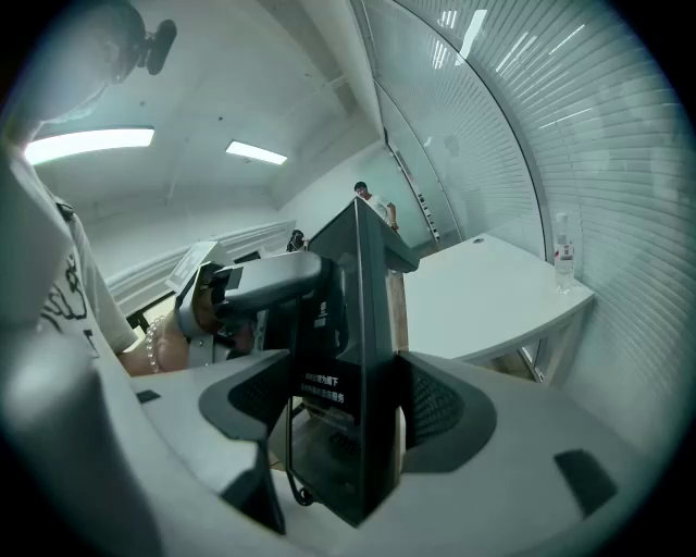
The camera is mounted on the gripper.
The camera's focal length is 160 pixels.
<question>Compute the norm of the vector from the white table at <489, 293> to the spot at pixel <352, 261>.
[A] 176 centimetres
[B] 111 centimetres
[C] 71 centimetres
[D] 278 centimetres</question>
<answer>C</answer>
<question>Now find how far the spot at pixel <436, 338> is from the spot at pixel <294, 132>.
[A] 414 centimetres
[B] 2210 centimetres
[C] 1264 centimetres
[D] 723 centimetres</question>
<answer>A</answer>
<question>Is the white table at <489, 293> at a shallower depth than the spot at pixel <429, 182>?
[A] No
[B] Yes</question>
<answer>B</answer>
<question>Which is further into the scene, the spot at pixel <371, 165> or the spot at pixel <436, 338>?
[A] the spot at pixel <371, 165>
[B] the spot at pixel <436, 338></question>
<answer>A</answer>
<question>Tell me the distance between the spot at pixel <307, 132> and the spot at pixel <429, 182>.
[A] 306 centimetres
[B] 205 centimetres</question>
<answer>A</answer>
